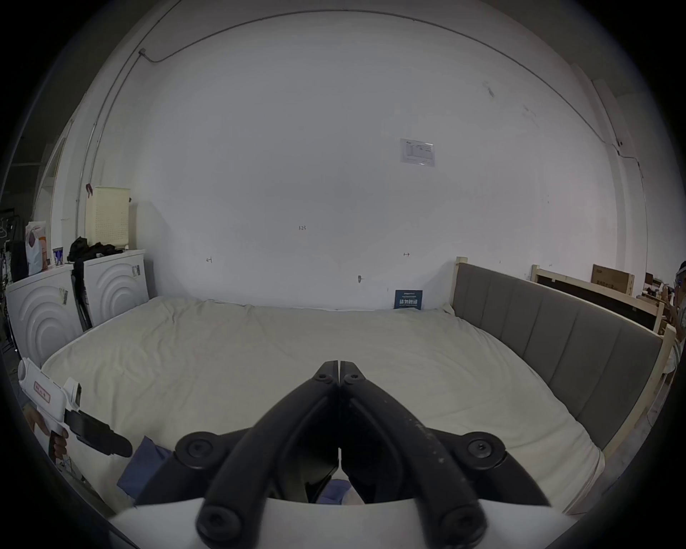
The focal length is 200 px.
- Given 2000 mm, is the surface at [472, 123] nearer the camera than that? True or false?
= True
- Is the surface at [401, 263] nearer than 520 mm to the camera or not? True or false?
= False
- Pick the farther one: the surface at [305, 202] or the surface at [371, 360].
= surface at [305, 202]
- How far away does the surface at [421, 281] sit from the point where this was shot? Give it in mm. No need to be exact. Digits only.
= 1192
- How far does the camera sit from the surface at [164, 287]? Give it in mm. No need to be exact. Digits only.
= 1181
